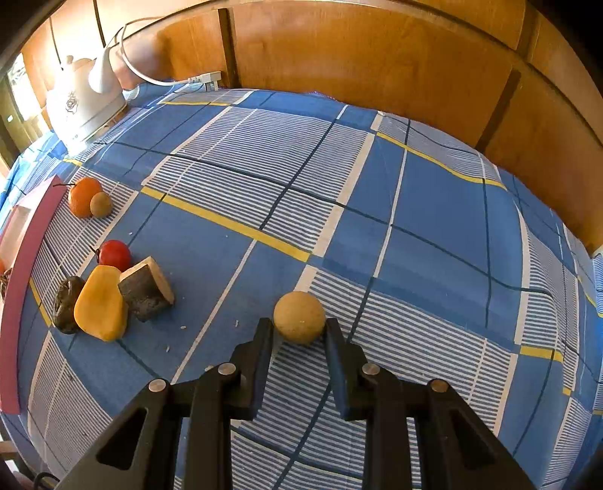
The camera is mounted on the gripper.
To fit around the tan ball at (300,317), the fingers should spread 2.6 centimeters.
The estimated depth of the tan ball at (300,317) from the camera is 10.8 centimeters.
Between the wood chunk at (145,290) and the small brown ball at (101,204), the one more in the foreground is the wood chunk.
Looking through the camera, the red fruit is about 12.3 centimeters away.
